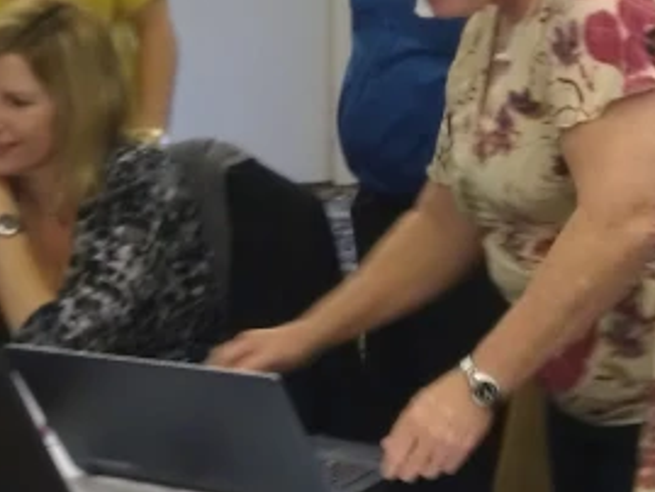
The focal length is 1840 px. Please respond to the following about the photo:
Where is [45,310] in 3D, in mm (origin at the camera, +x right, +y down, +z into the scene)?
(-349, 79, 2278)

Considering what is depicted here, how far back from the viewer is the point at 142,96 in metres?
3.29

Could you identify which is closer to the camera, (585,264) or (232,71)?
(585,264)

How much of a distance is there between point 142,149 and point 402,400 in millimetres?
614

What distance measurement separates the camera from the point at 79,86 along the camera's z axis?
237 cm

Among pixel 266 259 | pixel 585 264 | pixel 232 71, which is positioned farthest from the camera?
pixel 232 71

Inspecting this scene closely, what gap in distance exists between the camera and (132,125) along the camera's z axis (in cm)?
246

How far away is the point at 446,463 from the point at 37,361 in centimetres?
40

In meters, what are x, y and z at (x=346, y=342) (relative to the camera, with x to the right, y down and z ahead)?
(0.02, 0.12, 2.28)

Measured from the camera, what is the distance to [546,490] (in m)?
2.08

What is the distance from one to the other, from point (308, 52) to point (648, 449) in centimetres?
508

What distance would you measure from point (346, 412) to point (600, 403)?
661mm

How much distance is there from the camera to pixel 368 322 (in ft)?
6.83

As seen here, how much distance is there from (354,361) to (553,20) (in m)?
0.86

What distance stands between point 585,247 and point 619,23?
0.70 ft

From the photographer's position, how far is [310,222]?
93.7 inches

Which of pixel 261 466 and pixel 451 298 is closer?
pixel 261 466

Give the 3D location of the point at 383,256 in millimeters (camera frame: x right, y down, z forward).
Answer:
(63, 12, 2087)

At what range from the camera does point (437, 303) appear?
261 centimetres

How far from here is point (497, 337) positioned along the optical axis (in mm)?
1769

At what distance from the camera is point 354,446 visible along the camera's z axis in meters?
1.95

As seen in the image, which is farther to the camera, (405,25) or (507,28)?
(405,25)

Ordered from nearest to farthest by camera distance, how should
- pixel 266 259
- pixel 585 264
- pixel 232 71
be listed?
pixel 585 264 → pixel 266 259 → pixel 232 71
